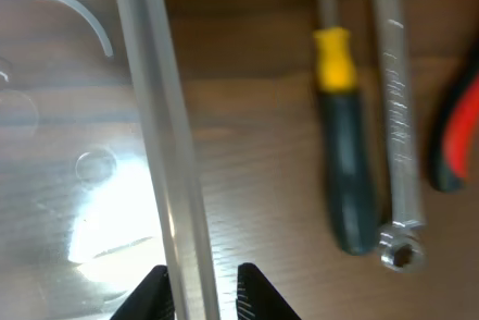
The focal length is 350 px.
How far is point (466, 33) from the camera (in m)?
0.151
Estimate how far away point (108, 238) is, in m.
0.165
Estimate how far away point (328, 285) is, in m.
0.183
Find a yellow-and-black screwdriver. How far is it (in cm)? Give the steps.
Position in the image: (349, 176)
Edge pixels: (320, 114), (361, 108)
Size in pixels = sqrt((361 - 320)^2 + (114 - 108)^2) = 41 px
Physical size: about 1.6 cm
Depth = focal length * physical size / size in pixels = 350 * 1.6 / 41 = 13.7 cm
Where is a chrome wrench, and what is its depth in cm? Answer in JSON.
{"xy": [402, 250], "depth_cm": 17.8}
